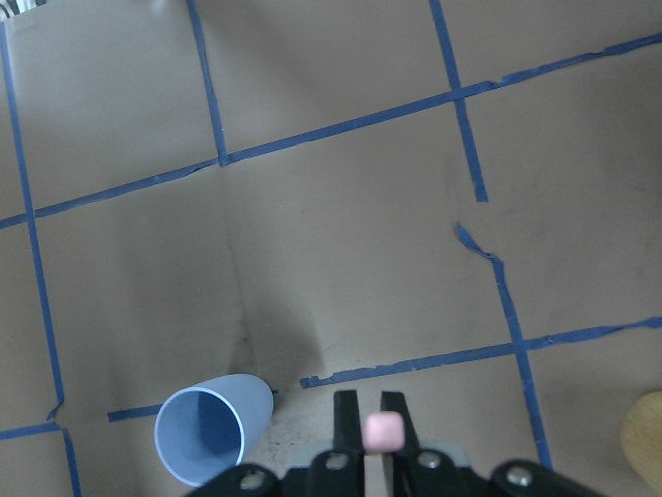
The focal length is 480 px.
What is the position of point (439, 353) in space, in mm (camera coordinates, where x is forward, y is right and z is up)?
(445, 95, -101)

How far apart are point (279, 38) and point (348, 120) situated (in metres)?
0.11

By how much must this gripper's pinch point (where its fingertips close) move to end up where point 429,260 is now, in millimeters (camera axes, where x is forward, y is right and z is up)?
(290, 76, 46)

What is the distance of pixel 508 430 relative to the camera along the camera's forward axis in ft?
1.41

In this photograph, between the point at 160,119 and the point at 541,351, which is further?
the point at 160,119

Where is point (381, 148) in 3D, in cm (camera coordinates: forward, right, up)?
(46.3, 4.2, 9.3)

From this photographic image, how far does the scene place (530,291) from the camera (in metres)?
0.43

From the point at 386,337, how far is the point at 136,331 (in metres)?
0.27

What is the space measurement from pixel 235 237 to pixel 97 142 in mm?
198

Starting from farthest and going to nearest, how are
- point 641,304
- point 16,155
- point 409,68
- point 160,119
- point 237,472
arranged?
point 16,155, point 160,119, point 409,68, point 641,304, point 237,472

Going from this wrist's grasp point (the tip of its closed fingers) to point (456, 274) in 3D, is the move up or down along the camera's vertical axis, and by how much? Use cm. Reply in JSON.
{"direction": "up", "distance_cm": 3.3}

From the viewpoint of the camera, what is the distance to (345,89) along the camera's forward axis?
0.47 m

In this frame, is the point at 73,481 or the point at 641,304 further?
the point at 73,481

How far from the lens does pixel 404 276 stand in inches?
17.88

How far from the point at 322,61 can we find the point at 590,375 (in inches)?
15.14

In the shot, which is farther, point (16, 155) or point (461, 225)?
point (16, 155)

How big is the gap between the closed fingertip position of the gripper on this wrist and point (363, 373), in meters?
0.31

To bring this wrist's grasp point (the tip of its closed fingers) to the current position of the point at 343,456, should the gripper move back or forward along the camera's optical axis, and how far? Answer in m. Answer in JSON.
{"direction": "back", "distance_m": 0.045}

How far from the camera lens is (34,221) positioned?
1.792 ft

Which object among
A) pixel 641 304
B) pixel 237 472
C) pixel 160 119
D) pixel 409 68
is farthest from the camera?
pixel 160 119

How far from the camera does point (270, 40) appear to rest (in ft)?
1.61

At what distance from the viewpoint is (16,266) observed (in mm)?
550

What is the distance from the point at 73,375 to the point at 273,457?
0.801 ft

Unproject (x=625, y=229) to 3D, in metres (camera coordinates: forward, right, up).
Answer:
(0.415, 0.251, 0.014)

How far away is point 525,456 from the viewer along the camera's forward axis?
42.6 centimetres

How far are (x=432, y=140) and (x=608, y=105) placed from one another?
0.15m

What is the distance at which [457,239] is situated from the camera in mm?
445
